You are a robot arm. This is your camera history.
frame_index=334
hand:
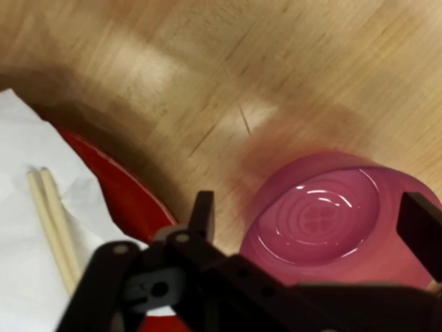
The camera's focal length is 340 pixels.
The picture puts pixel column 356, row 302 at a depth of 85 mm.
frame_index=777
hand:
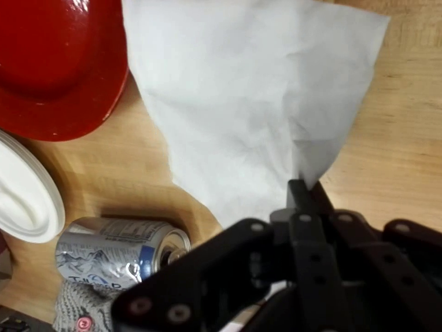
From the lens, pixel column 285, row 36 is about 154 mm away.
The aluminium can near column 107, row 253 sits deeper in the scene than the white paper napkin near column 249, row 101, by 132 mm.
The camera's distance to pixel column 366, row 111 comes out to 205 mm.
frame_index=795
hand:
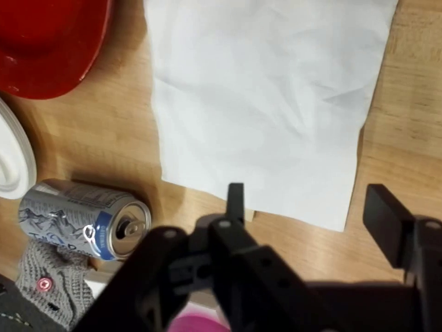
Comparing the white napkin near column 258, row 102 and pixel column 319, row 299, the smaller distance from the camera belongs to pixel column 319, row 299.
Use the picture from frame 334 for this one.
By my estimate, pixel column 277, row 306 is 76 mm from the camera.
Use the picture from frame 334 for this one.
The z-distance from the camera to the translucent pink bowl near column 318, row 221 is 222 mm.
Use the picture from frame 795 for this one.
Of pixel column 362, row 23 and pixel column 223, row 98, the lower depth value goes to pixel column 362, row 23.
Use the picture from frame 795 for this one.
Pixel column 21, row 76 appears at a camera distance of 321 mm.
